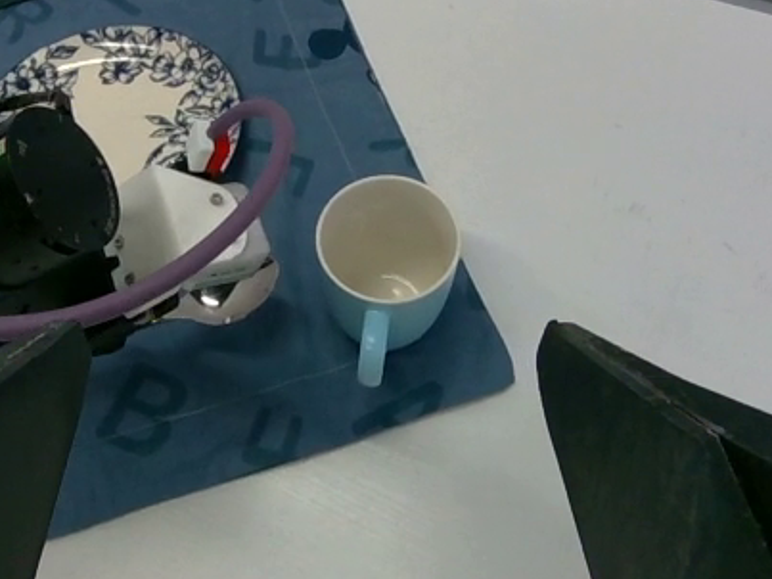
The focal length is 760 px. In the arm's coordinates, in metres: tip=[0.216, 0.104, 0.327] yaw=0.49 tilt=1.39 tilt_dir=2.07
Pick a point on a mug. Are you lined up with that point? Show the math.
Mug: at (387, 234)
Where the gripper would land if it went straight down: (349, 554)
Offset right in the picture ≈ 0.030 m
Offset up in the picture ≈ 0.181 m
Picture right, in the arm's axes = (cos(yaw), sin(yaw)) = (cos(0.49), sin(0.49)) = (0.882, 0.471)
Picture up, in the arm's axes = (-sin(yaw), cos(yaw)) = (-0.471, 0.882)
Move = offset right · picture right + offset up · picture up = 0.030 · (0.882, 0.471) + 0.181 · (-0.471, 0.882) = (-0.059, 0.174) m
Goal = tip + move = (0.216, 0.104) + (-0.059, 0.174) = (0.157, 0.278) m
Length of the move = √((-0.059)² + 0.174²) = 0.184 m
Lined up (within 0.02 m)? 0.184 ≥ 0.02, so no
